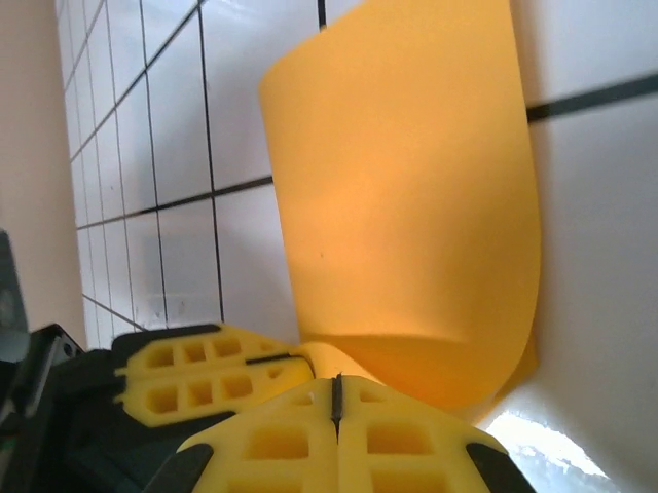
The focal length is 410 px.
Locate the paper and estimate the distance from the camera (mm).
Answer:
[402, 186], 113 mm

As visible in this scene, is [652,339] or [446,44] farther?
[446,44]

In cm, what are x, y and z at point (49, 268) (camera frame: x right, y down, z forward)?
(-42.3, 2.7, 61.0)

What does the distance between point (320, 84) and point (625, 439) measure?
0.124 m

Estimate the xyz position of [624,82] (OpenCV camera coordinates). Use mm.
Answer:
(55, -31, 74)

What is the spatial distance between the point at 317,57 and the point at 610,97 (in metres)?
0.088

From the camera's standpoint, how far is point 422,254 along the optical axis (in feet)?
0.363

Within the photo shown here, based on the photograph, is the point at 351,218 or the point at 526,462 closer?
the point at 526,462

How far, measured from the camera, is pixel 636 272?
7.5 cm

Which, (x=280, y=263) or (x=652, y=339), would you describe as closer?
(x=652, y=339)

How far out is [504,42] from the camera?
8.8 centimetres

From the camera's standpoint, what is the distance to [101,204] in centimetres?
44.8

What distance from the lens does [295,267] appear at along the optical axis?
0.525 feet

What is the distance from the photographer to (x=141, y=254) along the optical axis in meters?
0.338

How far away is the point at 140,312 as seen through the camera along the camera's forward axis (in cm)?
35.7

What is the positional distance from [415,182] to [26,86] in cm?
71.5

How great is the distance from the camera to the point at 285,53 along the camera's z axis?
15.6 centimetres
